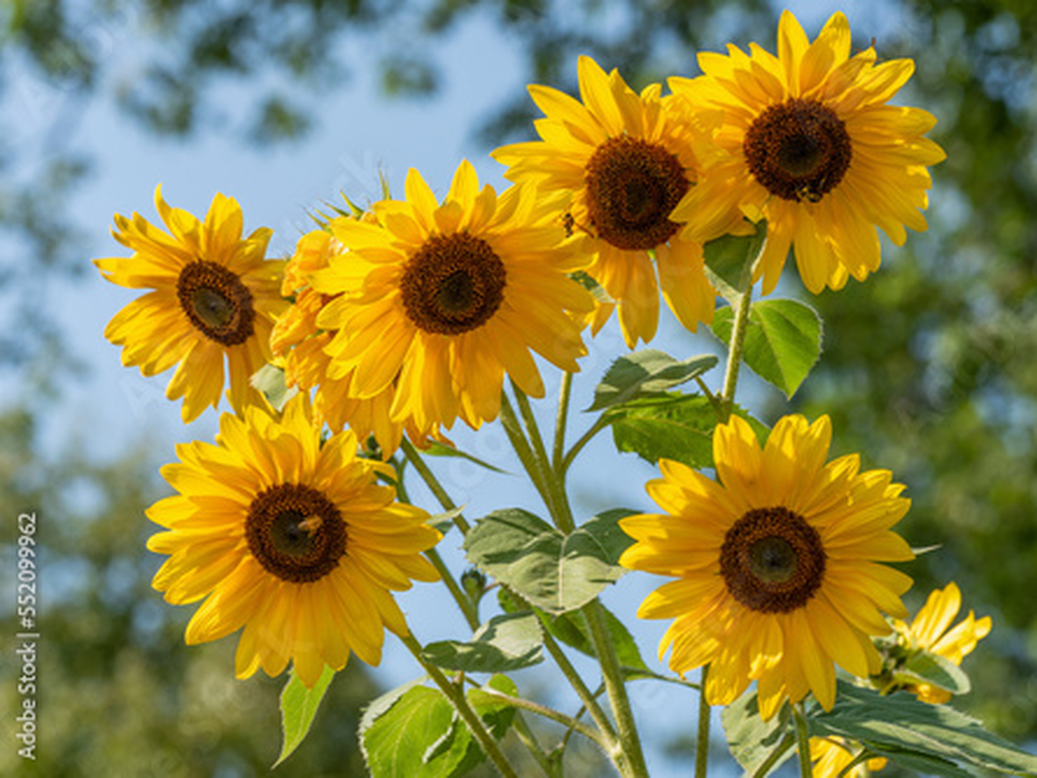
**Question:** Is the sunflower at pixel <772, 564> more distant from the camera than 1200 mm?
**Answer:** no

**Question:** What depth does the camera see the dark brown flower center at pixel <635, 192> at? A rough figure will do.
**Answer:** 934 mm

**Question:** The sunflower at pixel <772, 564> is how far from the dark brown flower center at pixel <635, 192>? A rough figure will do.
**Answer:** 183 mm

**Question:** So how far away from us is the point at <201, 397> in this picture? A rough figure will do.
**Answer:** 992 mm

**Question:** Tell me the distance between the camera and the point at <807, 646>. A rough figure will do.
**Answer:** 892 mm

